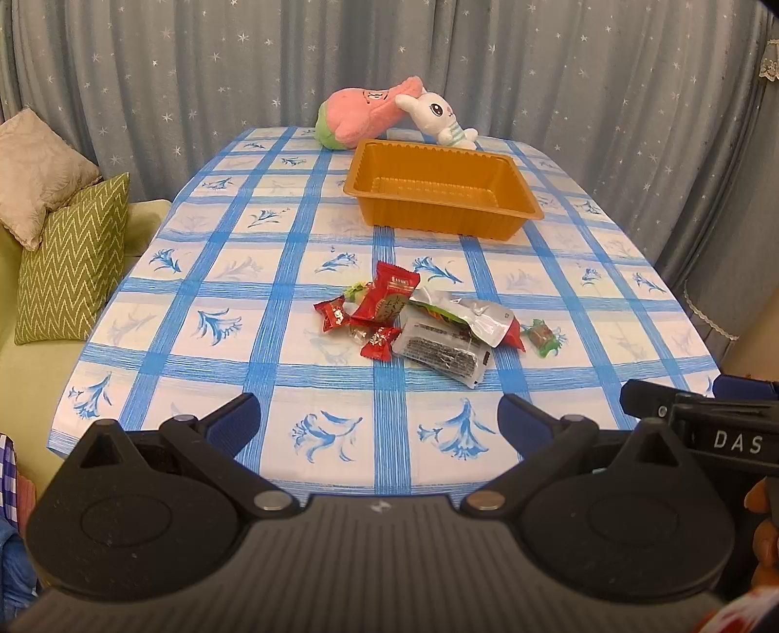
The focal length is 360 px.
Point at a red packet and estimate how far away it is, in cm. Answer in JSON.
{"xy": [377, 348], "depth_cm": 33.3}
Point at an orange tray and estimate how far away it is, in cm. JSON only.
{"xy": [469, 187], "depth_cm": 60.7}
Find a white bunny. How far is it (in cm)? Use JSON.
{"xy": [431, 113], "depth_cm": 63.4}
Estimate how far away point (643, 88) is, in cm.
77.7
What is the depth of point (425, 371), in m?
0.330
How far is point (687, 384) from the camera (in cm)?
31.4
